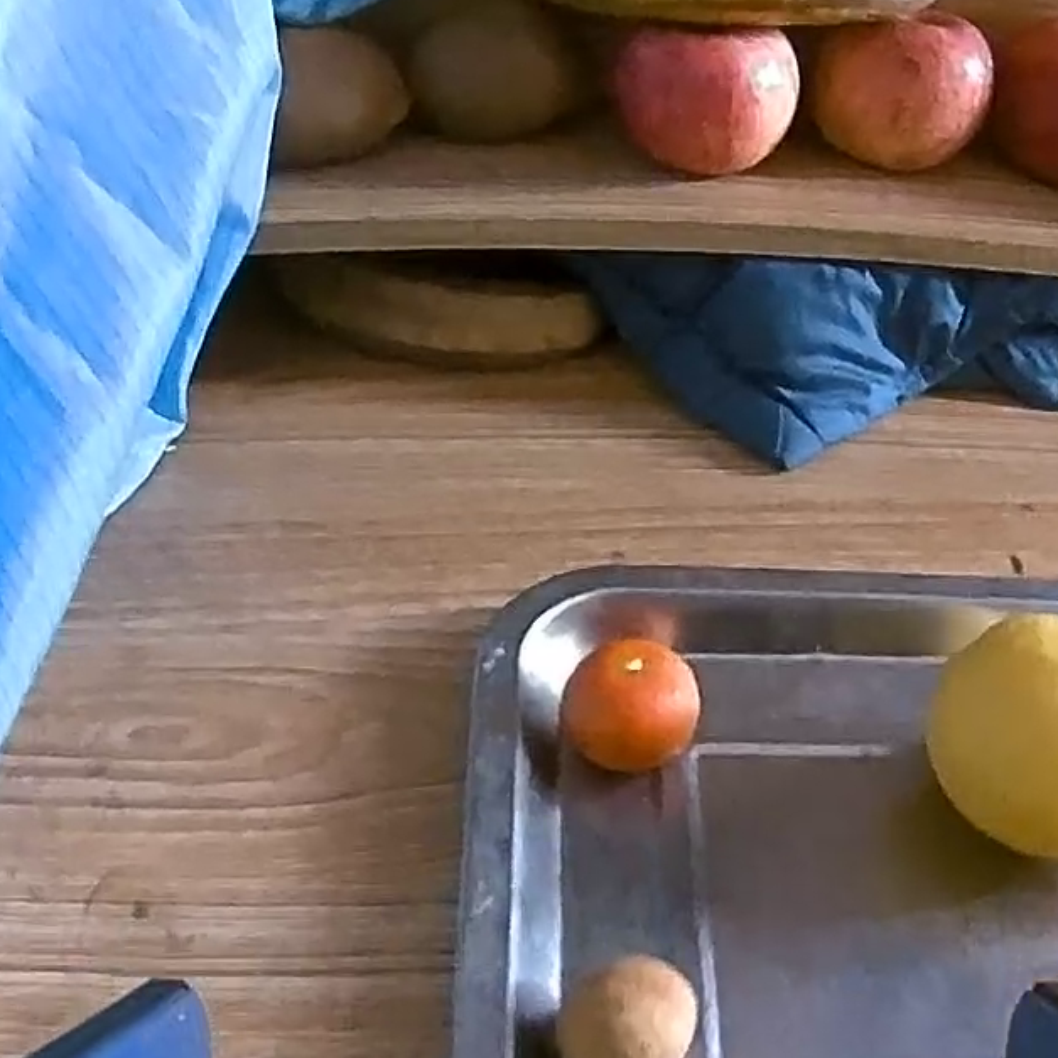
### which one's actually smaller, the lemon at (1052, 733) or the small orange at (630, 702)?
small orange

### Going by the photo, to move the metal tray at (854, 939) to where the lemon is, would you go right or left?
right

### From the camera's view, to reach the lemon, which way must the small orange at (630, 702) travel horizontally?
right

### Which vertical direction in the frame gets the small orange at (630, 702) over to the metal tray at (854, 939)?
down

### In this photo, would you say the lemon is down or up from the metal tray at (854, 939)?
up

